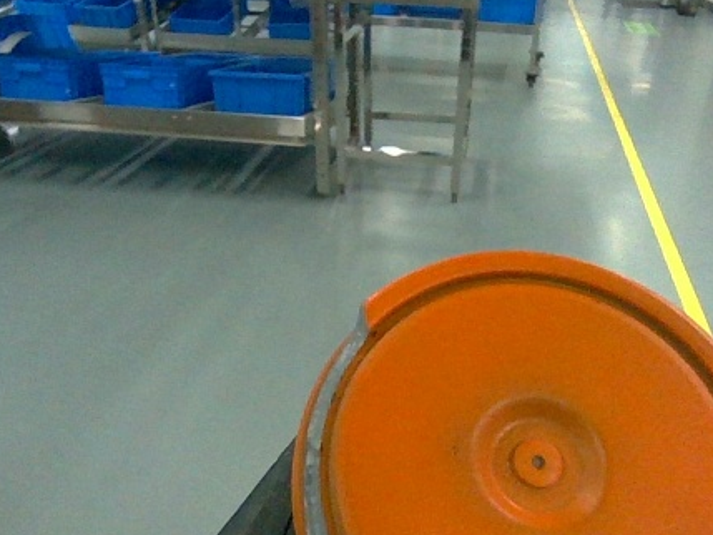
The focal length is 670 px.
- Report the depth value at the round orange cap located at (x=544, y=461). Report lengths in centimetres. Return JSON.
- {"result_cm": 6.5}
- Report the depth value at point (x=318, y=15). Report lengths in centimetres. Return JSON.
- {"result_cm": 234.9}
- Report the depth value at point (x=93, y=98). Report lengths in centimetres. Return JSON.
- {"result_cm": 269.6}
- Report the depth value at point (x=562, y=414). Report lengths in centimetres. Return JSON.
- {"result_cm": 6.6}
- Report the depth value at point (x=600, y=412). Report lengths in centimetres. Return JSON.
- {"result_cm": 6.5}
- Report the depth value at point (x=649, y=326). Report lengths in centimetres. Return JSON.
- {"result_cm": 6.5}
